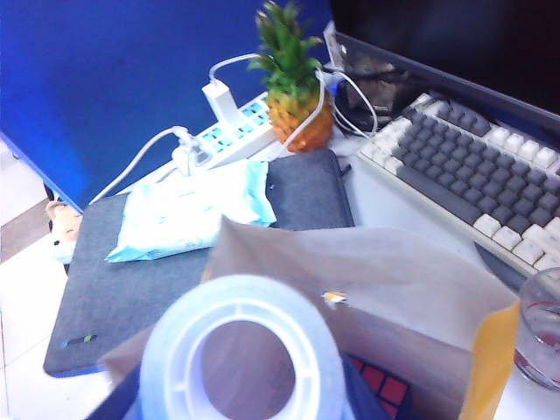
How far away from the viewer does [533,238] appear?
0.408 metres

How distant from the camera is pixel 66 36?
1.780ft

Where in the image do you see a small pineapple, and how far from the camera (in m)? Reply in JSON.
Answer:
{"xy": [294, 87], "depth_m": 0.555}

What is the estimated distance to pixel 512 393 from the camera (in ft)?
1.191

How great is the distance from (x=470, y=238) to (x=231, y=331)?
1.441 ft

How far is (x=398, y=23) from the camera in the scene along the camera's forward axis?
404mm

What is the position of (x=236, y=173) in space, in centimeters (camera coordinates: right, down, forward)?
(-7.0, -5.0, 57.1)

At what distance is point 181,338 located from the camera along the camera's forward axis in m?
0.090

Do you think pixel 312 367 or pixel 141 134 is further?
pixel 141 134

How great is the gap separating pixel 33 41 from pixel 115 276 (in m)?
0.330

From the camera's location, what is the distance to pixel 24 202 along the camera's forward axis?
2049 millimetres

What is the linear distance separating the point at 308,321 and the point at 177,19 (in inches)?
24.80

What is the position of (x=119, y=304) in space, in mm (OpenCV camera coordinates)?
(-216, 126, 522)

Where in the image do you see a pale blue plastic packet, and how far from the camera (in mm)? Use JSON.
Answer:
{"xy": [188, 214], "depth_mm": 543}

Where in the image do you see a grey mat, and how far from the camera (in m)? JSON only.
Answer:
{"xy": [131, 281], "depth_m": 0.541}

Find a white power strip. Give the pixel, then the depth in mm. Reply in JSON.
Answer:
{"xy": [231, 131], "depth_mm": 695}

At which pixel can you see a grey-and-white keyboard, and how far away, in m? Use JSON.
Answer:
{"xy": [464, 174], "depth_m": 0.478}

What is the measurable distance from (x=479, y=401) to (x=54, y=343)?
1.760 feet

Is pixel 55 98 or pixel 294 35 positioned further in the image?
pixel 55 98

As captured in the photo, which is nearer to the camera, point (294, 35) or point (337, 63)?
point (294, 35)

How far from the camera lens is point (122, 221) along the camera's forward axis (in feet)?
2.039

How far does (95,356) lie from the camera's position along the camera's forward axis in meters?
0.485
